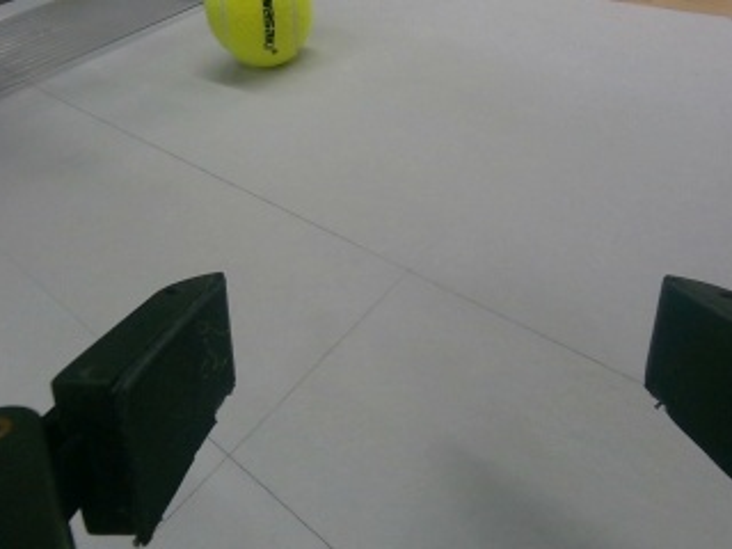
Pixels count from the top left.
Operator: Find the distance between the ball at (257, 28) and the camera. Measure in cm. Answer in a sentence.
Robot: The distance between the lens and the ball at (257, 28) is 30.5 centimetres.
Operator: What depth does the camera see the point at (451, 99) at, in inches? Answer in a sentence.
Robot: The point at (451, 99) sits 11.2 inches from the camera.
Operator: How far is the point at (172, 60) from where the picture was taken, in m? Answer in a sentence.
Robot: The camera sees the point at (172, 60) at a depth of 0.367 metres.
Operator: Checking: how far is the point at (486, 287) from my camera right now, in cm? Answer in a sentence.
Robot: In this image, the depth of the point at (486, 287) is roughly 18.9 centimetres.
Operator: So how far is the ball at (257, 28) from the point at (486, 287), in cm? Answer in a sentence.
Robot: Measured in 3D, the distance from the ball at (257, 28) to the point at (486, 287) is 22.3 centimetres.
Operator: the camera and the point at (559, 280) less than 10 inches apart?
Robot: Yes.
